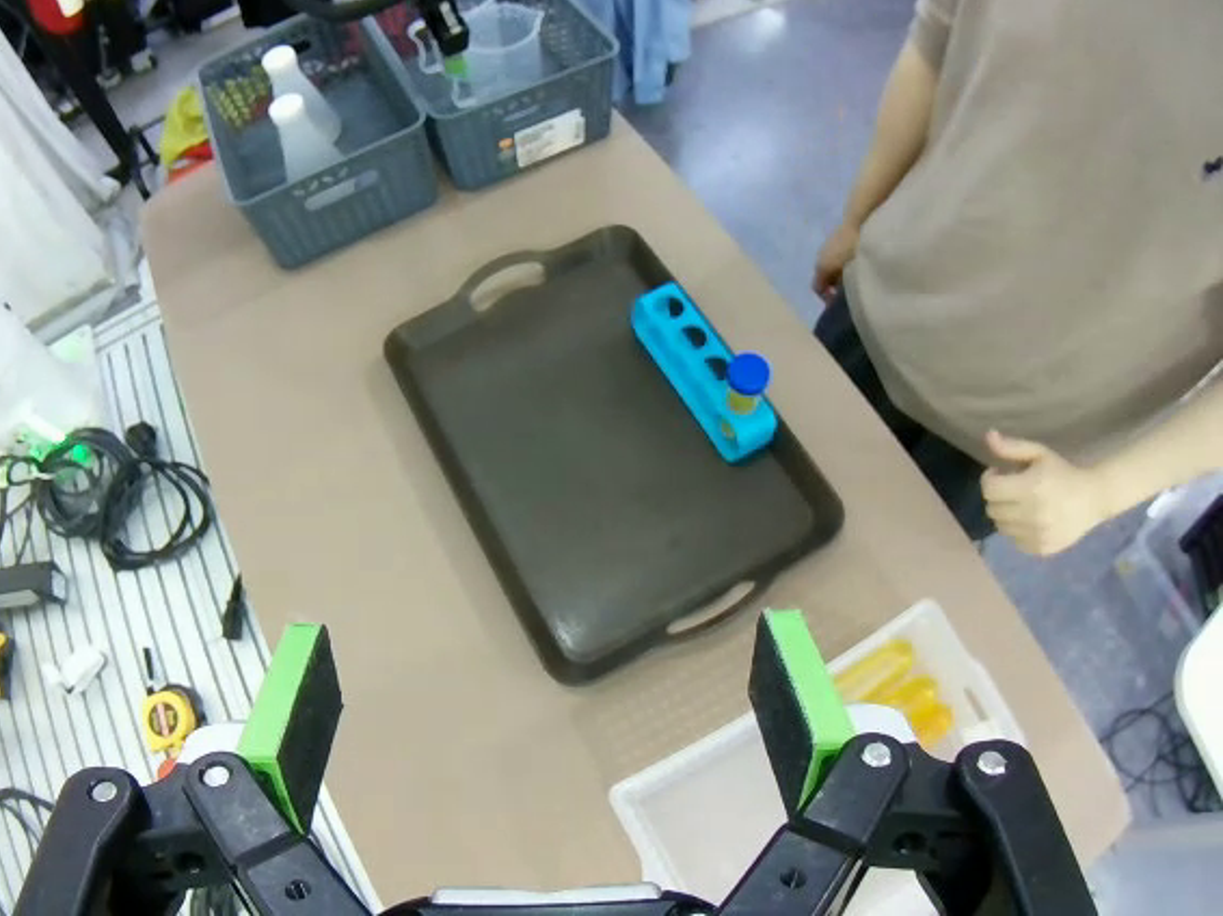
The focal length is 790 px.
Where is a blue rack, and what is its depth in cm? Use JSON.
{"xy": [673, 331], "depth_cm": 69.4}
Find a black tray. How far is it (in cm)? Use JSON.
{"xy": [614, 526], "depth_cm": 67.5}
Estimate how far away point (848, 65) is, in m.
2.255
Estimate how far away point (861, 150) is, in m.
2.073
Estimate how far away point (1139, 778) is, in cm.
117.4
